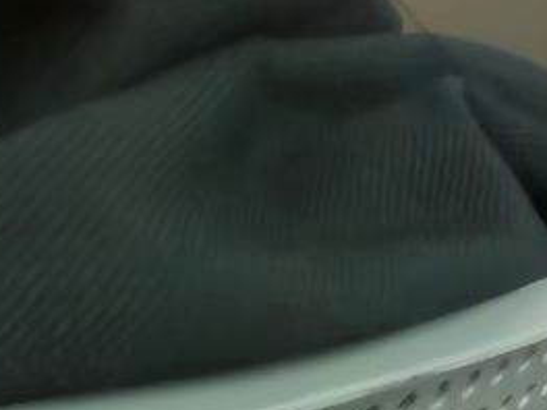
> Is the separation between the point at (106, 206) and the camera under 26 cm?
Yes.
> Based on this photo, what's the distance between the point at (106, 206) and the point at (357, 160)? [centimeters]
In the real scene, the point at (106, 206) and the point at (357, 160) are separated by 5.1 cm, point to point.
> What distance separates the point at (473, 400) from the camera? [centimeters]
From where the picture was taken, the point at (473, 400) is about 21.1 cm away.
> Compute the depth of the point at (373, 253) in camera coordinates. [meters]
Along the camera's viewing axis, the point at (373, 253) is 0.160 m out.
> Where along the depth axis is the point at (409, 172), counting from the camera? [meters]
The distance between the lens and the point at (409, 172) is 0.172 m.
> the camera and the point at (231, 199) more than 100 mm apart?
Yes.
